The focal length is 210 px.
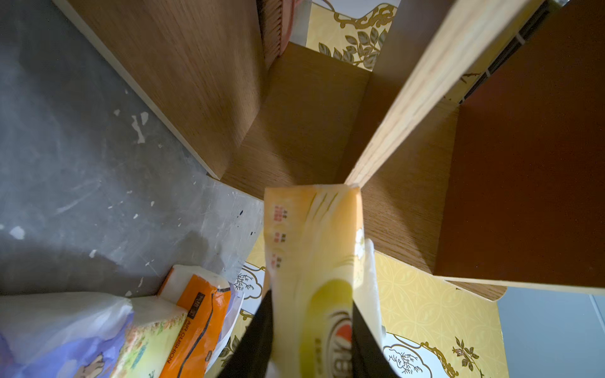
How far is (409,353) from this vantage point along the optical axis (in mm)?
685

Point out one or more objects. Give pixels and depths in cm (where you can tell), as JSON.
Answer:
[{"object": "yellow tissue box", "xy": [314, 248]}, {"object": "orange pack", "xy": [197, 314], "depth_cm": 26.1}, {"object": "light-wood shelf", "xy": [311, 124], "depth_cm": 31.4}]

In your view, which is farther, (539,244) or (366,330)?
(539,244)

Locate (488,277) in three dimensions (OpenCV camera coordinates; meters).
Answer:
(0.163, 0.078, 0.186)

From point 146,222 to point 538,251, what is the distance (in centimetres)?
33.2

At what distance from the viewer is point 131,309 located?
17.5 centimetres

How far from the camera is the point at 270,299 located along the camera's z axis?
0.084m

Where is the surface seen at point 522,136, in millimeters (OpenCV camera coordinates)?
(217, -43, 209)

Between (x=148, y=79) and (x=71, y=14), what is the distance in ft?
0.143

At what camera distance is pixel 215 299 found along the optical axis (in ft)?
0.925

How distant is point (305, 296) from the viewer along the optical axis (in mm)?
74

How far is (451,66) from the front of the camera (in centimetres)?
5.2

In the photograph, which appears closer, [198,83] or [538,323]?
[198,83]

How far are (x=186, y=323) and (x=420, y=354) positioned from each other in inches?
30.34

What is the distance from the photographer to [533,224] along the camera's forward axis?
0.545 ft

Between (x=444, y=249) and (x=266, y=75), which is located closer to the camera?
(x=444, y=249)

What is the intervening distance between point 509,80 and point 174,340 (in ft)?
1.603

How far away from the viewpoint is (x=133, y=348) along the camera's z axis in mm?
174
